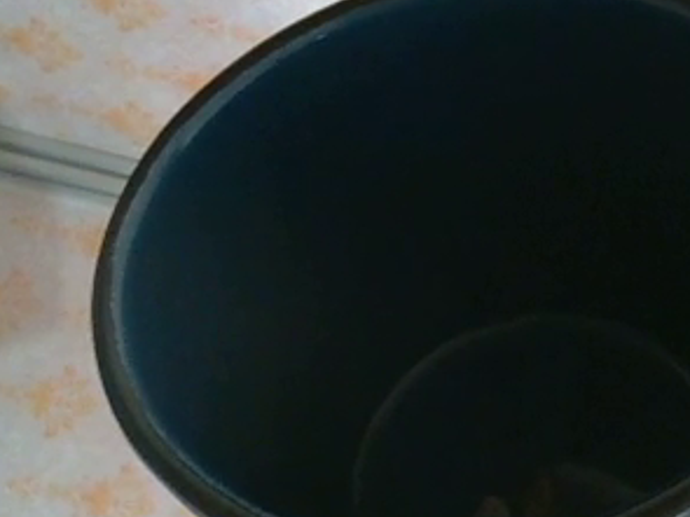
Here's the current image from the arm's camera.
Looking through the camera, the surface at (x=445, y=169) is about 15.4 centimetres away.
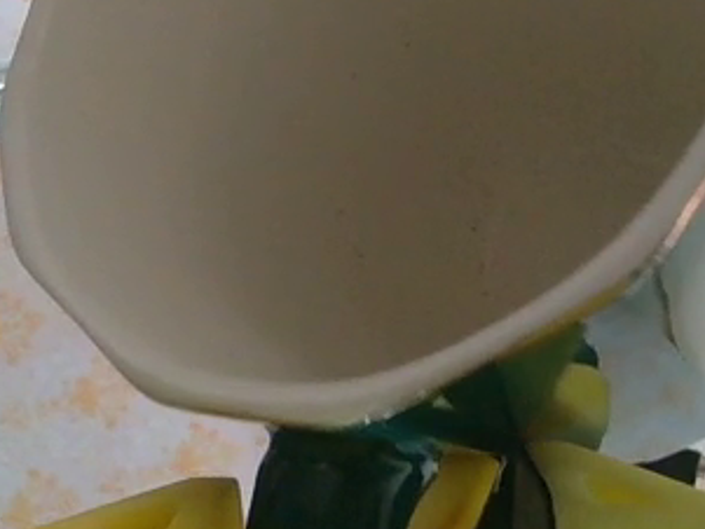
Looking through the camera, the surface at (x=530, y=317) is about 6.8 centimetres away.
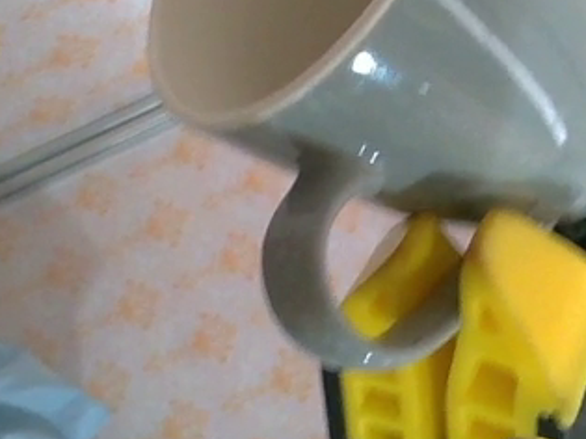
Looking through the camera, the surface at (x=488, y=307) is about 13.6 centimetres away.
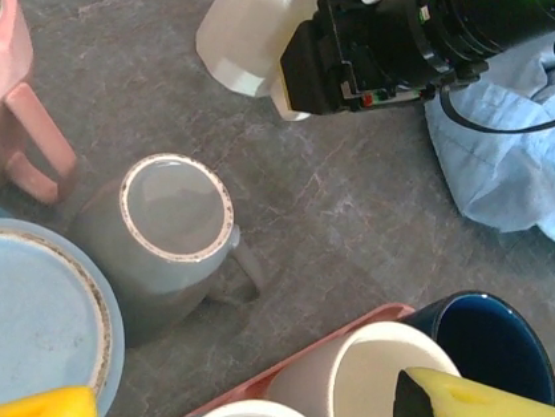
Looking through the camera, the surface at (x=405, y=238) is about 43.3 centimetres away.
